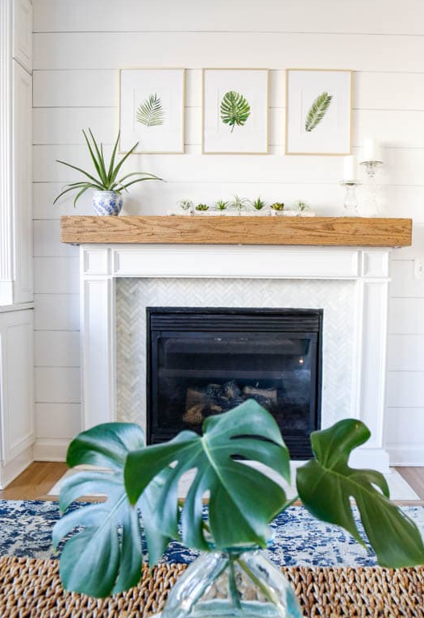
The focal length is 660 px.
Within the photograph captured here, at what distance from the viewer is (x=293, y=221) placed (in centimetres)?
324

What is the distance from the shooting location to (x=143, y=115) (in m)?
3.52

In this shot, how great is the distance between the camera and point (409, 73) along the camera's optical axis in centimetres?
349

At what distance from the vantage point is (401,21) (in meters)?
3.49

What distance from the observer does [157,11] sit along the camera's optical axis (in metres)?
3.52

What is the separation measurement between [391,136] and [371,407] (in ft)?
4.62

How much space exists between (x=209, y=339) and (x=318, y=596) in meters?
2.38

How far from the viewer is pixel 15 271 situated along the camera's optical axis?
3307mm

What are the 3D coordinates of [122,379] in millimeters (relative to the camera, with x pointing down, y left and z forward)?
(378, 475, 3532)

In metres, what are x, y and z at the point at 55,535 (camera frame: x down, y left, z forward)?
(0.34, 0.24, 0.98)

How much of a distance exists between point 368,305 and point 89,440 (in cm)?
252

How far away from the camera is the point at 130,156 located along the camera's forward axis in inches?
139

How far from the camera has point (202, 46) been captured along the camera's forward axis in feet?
11.5

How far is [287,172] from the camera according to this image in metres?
3.50

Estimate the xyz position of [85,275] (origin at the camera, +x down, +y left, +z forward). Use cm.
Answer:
(-17, 64, 337)

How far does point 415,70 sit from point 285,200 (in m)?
0.94

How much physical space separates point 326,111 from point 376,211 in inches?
23.0

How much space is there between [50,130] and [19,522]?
2014mm
